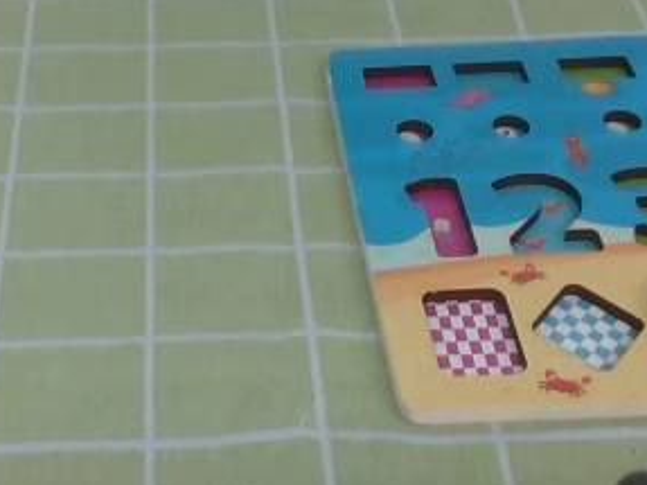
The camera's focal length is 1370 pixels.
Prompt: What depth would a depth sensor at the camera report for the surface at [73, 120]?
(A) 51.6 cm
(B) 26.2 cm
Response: A

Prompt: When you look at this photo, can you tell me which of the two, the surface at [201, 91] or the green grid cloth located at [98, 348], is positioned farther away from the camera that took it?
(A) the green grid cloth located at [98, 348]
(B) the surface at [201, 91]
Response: B

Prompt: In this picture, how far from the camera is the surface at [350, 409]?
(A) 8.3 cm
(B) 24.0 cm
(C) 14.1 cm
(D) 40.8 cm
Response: D

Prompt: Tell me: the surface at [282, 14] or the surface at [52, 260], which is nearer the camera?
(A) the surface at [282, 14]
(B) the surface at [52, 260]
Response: B

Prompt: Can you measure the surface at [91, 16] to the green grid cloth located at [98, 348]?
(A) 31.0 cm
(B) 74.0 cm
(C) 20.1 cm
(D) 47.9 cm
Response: C

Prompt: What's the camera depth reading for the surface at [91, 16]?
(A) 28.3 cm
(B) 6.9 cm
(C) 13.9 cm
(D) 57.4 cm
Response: D

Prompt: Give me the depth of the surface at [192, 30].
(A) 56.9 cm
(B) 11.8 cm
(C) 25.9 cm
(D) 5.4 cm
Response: A

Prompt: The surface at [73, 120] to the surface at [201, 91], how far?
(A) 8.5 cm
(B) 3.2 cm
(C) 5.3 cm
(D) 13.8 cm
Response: C

